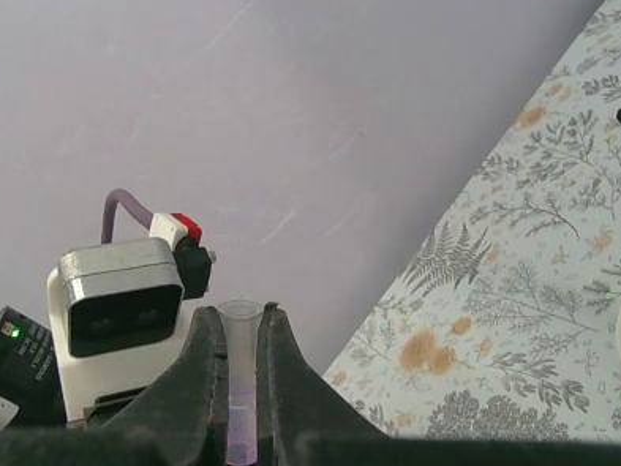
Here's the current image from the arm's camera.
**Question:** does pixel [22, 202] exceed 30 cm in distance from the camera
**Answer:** Yes

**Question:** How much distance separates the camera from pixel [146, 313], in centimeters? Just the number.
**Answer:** 22.7

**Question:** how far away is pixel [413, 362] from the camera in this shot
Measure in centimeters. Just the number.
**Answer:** 63.3

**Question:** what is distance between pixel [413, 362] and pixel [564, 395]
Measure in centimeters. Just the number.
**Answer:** 17.9

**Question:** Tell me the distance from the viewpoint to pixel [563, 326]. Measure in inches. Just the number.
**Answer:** 20.3

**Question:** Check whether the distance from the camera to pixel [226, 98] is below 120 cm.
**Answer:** Yes

